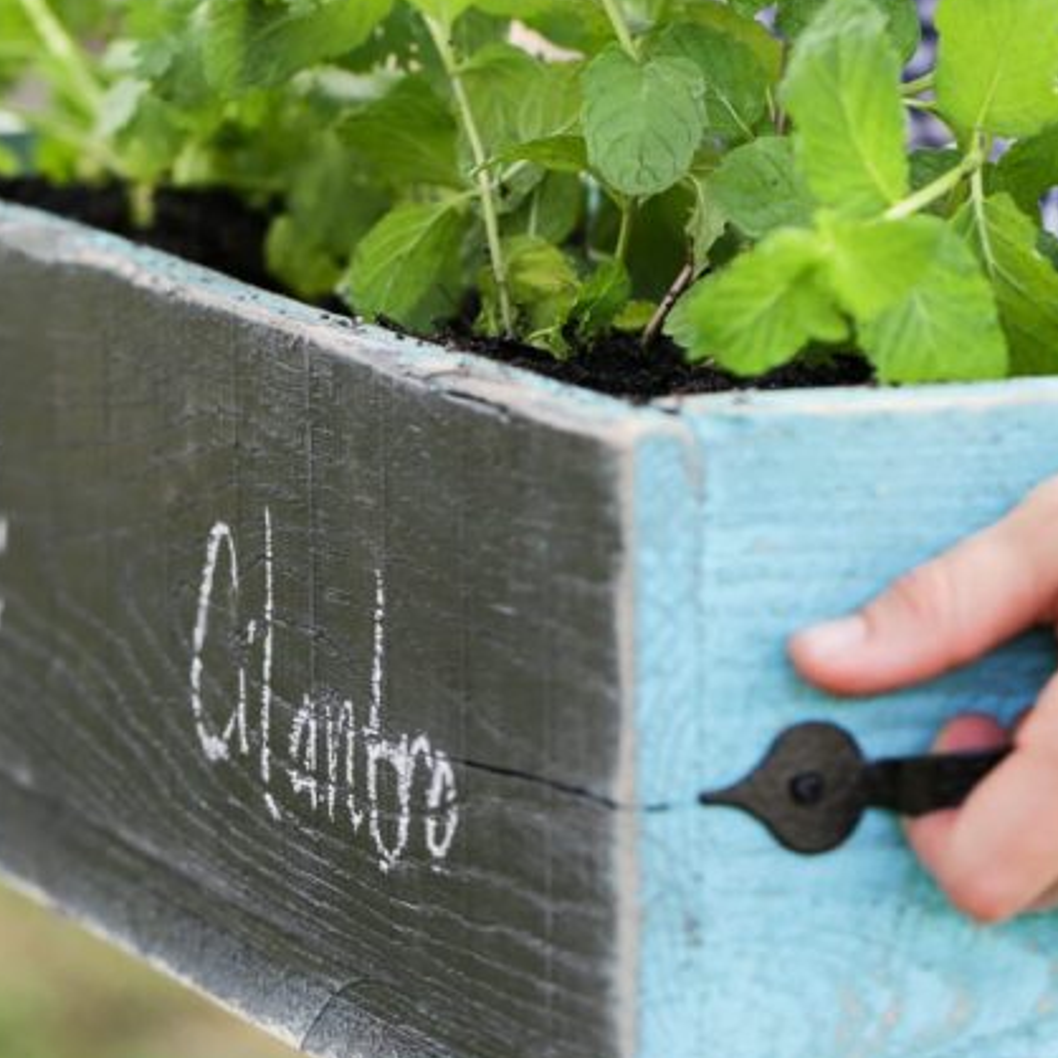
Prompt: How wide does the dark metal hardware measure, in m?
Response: 0.03

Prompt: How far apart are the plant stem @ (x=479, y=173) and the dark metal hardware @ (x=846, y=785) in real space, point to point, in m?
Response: 0.24

